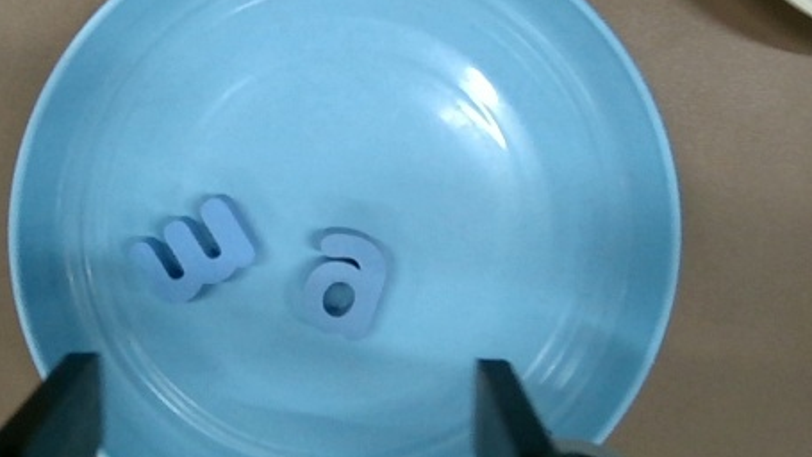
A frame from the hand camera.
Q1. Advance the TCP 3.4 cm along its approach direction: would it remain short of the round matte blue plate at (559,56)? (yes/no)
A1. yes

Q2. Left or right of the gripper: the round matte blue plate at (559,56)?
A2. Should be right.

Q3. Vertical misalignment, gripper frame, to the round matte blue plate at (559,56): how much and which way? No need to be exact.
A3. Move 8 cm up.

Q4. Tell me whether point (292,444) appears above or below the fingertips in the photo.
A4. In the photo, point (292,444) is below the fingertips.

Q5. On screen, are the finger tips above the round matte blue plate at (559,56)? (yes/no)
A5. No.

